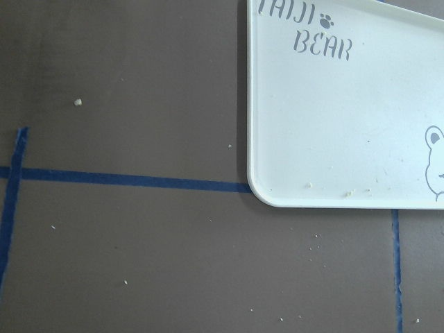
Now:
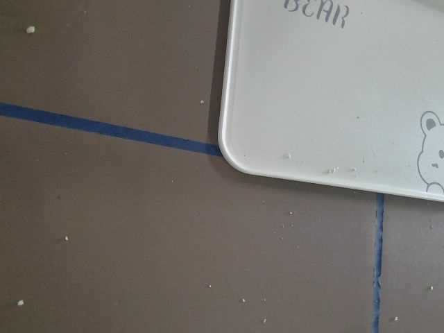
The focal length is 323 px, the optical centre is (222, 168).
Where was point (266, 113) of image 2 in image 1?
[286, 148]
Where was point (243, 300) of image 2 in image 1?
[281, 319]
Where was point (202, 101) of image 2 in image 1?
[229, 145]
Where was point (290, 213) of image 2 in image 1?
[315, 236]
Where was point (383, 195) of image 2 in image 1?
[397, 210]
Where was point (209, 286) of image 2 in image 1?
[251, 310]
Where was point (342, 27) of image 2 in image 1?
[347, 59]
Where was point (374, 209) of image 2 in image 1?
[390, 223]
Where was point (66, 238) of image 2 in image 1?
[126, 282]
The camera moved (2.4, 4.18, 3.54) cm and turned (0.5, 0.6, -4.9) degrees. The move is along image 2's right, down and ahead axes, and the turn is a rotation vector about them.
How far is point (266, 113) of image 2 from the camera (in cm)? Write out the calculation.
In image 1: (286, 148)
Lens distortion: small
With the camera's turn undone = (286, 148) rotated by (-0.5, -0.6, 4.9) degrees = (284, 156)
Disparity in y = 156 - 113 = 43 px
Pixels from centre = 156 - 168 = -12 px
Depth = (focal length × move down - pixels from centre × move ahead) / disparity = (323 × 4.18 - (-12) × 3.54) / 43 = (1350.14 - (-42.48)) / 43 = 1392.62 / 43 = 32.4 cm
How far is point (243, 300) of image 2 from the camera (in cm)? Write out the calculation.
In image 1: (281, 319)
Lens distortion: small
With the camera's turn undone = (281, 319) rotated by (-0.5, -0.6, 4.9) degrees = (264, 327)
Disparity in y = 327 - 300 = 27 px
Pixels from centre = 327 - 168 = 159 px
Depth = (focal length × move down - pixels from centre × move ahead) / disparity = (323 × 4.18 - 159 × 3.54) / 27 = (1350.14 - 562.86) / 27 = 787.28 / 27 = 29.2 cm
